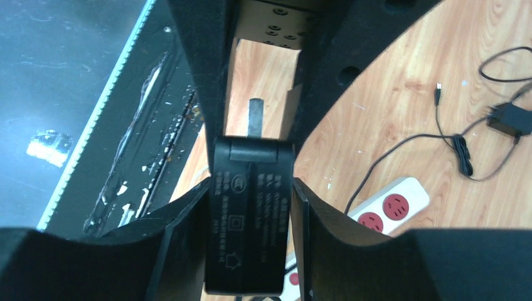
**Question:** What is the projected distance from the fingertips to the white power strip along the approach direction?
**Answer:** 9.3 cm

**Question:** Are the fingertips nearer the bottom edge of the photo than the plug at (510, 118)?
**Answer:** yes

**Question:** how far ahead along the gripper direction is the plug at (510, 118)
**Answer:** 20.7 cm

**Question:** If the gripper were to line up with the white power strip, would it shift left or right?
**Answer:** right

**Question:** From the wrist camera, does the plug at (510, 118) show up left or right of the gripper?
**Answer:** right

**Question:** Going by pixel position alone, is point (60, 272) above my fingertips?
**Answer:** no

